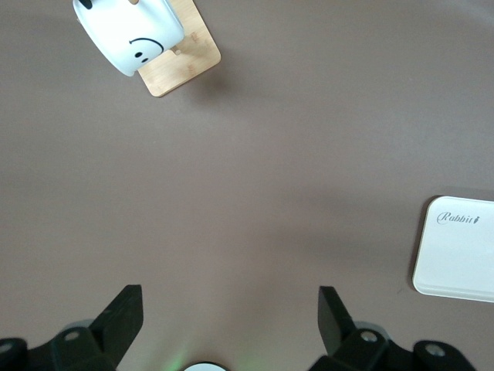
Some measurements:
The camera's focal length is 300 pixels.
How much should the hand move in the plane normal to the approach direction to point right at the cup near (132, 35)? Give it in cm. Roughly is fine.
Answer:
left by 11 cm / up by 21 cm
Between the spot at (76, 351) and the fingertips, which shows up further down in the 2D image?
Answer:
the spot at (76, 351)
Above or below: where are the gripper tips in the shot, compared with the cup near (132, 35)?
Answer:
below
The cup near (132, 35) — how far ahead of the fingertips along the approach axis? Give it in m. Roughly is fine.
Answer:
about 0.16 m
